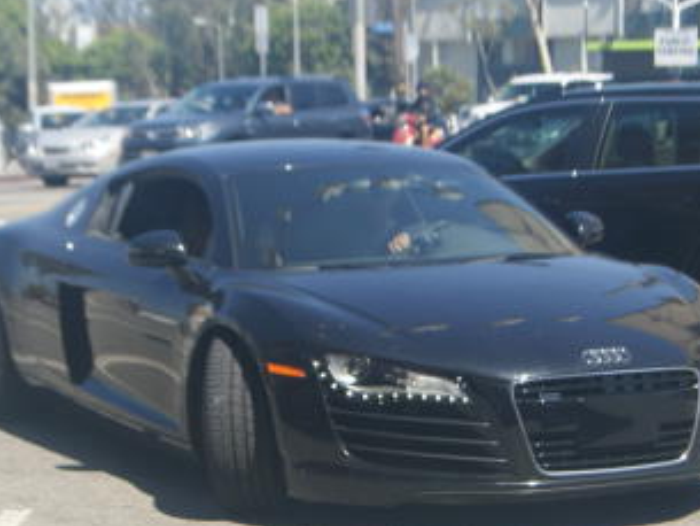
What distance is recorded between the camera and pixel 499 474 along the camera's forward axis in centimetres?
654

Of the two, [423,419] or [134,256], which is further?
[134,256]

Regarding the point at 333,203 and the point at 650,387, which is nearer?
the point at 650,387

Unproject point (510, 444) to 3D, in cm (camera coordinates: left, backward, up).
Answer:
(-56, -653, -63)

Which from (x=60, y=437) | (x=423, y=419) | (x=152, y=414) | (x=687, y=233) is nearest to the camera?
(x=423, y=419)

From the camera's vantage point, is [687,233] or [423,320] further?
[687,233]

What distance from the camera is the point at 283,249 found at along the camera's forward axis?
7.81 metres

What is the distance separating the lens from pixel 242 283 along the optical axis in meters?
7.45

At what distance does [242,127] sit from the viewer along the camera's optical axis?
31.9m

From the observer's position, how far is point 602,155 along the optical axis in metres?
11.9

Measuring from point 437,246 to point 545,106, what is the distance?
442 cm

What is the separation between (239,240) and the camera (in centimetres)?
784

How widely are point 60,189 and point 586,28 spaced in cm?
4164

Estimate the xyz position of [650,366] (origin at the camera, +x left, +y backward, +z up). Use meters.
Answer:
(-1.09, -6.75, -0.37)

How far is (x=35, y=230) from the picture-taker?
31.1ft

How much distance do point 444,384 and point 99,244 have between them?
8.85 feet

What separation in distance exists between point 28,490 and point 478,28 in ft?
234

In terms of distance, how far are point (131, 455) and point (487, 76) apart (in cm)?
7010

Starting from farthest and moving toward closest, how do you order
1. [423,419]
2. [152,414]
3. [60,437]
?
[60,437] > [152,414] > [423,419]

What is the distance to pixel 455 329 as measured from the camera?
6.78 meters

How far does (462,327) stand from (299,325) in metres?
0.61

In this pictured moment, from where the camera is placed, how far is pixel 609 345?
6.75 m

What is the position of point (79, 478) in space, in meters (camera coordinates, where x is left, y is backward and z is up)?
(1.20, -8.24, -0.95)
